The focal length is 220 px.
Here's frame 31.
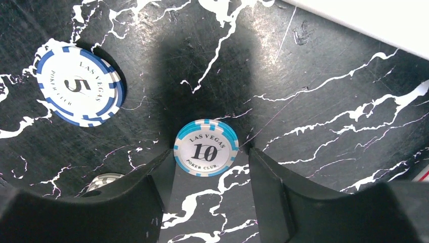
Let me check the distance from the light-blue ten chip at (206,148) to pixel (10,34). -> 122 millimetres
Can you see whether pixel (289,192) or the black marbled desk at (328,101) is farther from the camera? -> The black marbled desk at (328,101)
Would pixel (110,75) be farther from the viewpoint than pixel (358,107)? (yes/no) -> No
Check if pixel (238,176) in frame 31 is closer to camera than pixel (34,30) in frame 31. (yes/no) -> No
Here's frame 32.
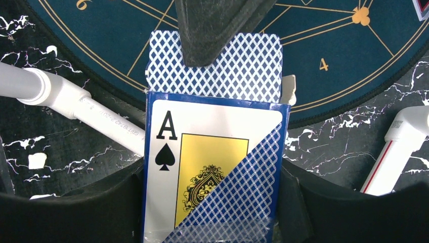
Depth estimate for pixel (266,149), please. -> 102 millimetres
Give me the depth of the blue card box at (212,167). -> 102 millimetres
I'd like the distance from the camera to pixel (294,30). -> 258 millimetres
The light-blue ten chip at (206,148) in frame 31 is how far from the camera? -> 140 millimetres
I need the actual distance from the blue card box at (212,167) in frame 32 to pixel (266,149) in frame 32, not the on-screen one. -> 26 millimetres
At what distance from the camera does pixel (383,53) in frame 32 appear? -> 267 millimetres
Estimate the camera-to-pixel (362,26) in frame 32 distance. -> 265 millimetres
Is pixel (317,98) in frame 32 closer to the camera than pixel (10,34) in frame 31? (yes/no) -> No
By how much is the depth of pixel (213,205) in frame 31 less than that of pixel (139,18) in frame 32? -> 65 millimetres
